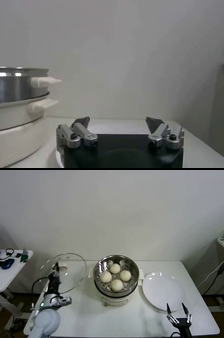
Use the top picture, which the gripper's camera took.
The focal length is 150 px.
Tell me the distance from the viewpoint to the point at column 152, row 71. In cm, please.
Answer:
69.1 centimeters
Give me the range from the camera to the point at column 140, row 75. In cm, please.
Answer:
69.2 centimeters
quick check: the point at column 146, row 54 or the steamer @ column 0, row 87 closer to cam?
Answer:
the steamer @ column 0, row 87
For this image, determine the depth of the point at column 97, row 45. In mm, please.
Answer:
677 millimeters
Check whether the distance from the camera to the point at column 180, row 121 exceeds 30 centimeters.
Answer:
yes
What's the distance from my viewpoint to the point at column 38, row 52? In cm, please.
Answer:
68.0 centimeters
